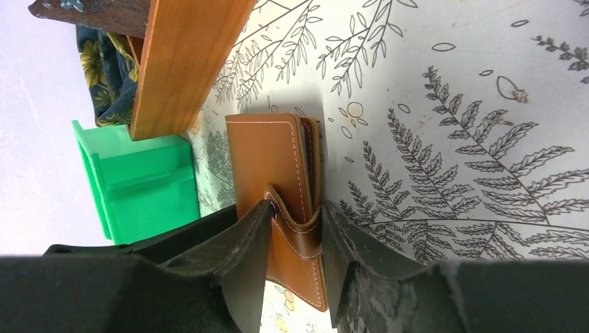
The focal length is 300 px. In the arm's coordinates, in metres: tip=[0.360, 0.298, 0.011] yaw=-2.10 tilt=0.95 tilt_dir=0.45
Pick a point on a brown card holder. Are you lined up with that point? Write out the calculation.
Brown card holder: at (275, 147)
Going straight down, the gripper lands at: (295, 206)
Gap right in the image ≈ -0.009 m
Gap up in the image ≈ 0.029 m
Image right, in the arm's axes = (cos(yaw), sin(yaw)) = (cos(-2.10), sin(-2.10)) = (-0.505, -0.863)
Image up, in the arm's axes = (-sin(yaw), cos(yaw)) = (0.863, -0.505)
Move = gap right × image right + gap up × image up = -0.009 × (-0.505, -0.863) + 0.029 × (0.863, -0.505) = (0.030, -0.007) m
Target = tip + move = (0.360, 0.298) + (0.030, -0.007) = (0.390, 0.291) m
Distance to move = √(0.030² + (-0.007)²) = 0.031 m
Lined up (within 0.02 m)? 0.031 ≥ 0.02, so no
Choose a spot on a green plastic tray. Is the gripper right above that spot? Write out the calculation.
Green plastic tray: at (139, 171)
Going straight down, the gripper lands at: (295, 206)
Gap right in the image ≈ -0.158 m
Gap up in the image ≈ -0.023 m, after correcting for the viewing angle (in raw pixels, the point is above the landing spot)
Image right, in the arm's axes = (cos(yaw), sin(yaw)) = (cos(-2.10), sin(-2.10)) = (-0.505, -0.863)
Image up, in the arm's axes = (-sin(yaw), cos(yaw)) = (0.863, -0.505)
Move = gap right × image right + gap up × image up = -0.158 × (-0.505, -0.863) + (-0.023) × (0.863, -0.505) = (0.060, 0.148) m
Target = tip + move = (0.360, 0.298) + (0.060, 0.148) = (0.420, 0.446) m
Distance to move = √(0.060² + 0.148²) = 0.160 m
Lined up (within 0.02 m)? 0.160 ≥ 0.02, so no
